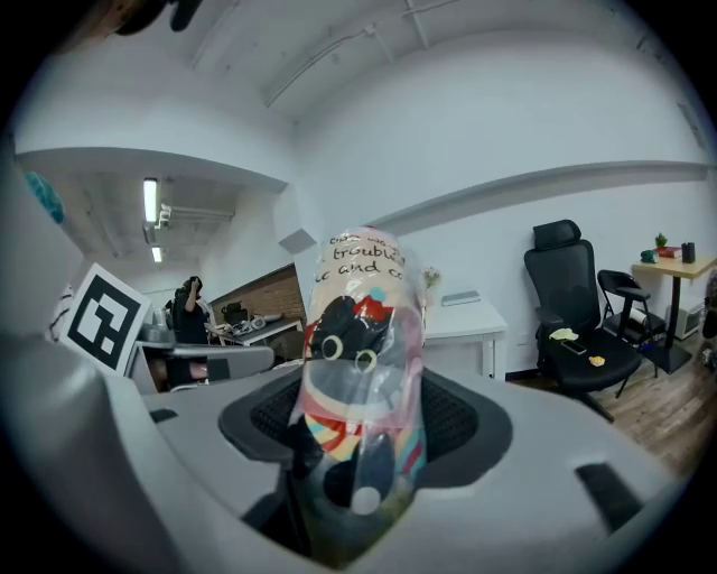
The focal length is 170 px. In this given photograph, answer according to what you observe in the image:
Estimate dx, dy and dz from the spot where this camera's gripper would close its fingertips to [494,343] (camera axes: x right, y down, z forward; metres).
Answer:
(0.608, 0.214, 0.496)

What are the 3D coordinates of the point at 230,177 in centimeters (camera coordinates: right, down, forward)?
(-115.6, -95.1, 115.0)

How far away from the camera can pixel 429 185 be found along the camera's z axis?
102.7 cm

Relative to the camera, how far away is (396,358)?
80 mm

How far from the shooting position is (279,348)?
5.414 feet

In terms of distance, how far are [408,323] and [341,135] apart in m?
1.916

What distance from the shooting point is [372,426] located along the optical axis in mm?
63

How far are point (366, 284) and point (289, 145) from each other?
2266 millimetres

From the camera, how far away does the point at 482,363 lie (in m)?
1.072

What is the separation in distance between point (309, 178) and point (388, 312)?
6.319ft

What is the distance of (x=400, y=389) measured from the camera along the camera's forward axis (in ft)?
0.241

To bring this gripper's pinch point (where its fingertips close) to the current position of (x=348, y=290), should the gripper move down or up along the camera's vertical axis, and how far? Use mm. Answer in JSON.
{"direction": "up", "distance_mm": 49}

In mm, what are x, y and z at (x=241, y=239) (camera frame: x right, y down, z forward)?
(-2117, -793, 2636)

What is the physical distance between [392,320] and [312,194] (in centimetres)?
182.7

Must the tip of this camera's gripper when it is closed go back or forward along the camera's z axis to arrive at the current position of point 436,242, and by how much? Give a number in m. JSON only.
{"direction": "forward", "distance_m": 1.096}

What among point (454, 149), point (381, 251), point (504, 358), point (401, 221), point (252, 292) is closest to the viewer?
point (381, 251)

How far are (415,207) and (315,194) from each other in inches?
39.19

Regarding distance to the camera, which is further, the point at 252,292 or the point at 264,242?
the point at 252,292

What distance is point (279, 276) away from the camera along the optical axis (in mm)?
2311

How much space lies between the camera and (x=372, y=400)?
68 millimetres

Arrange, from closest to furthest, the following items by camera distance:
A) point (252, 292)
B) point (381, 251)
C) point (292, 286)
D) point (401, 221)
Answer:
point (381, 251)
point (401, 221)
point (292, 286)
point (252, 292)

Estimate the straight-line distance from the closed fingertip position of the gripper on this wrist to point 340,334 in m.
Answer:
0.037

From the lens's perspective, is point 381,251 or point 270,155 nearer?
point 381,251

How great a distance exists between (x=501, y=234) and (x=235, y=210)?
3967mm

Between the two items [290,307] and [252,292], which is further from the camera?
[252,292]

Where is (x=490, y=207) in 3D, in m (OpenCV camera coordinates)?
(0.935, -0.536, 0.961)

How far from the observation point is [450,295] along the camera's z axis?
1167 millimetres
